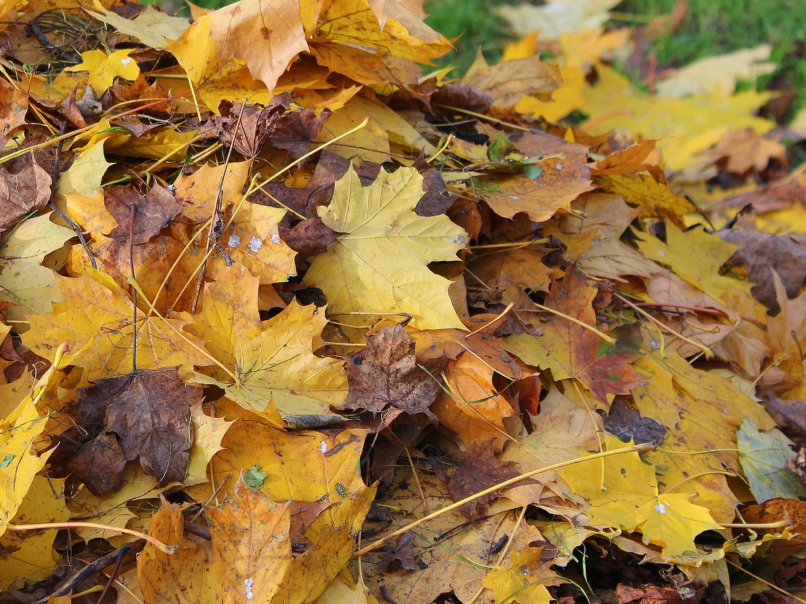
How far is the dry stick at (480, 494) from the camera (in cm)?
230.5
